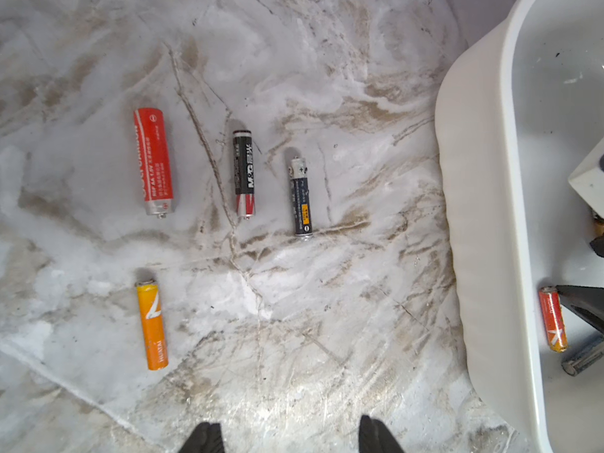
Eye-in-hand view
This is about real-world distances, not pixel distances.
Measure the straight-line distance from point 352,315 to point 325,63. Around 0.139 m
So how far away from us is point 405,156 in this picture? Around 0.215 m
Estimate how far from the lens point 197,299 is. Around 0.185 m
Measure point 405,156 to point 197,299, straight line. Around 0.147 m
distance camera point 150,160 Around 0.165 m
In three-dimensional space, how far apart are point 444,294 and point 72,399? Around 0.223 m
Along the viewing direction, how far away is point 325,63? Around 0.199 m
Am I right that point 72,399 is closer to the camera than point 444,294, or not? True or false? True
